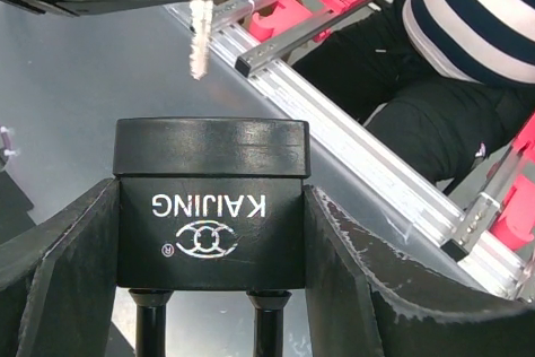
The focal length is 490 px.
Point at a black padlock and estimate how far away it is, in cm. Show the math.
Pixel: (212, 173)
Edges: (210, 289), (212, 118)
Size in the image = √((212 − 210)² + (289 − 118)²) = 171 px
Actual size ≈ 4.6 cm
Distance from the camera = focal length × actual size / size in the image = 490 × 4.6 / 171 = 13.2 cm
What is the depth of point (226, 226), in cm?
12.9
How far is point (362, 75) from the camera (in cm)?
105.8
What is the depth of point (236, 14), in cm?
87.8
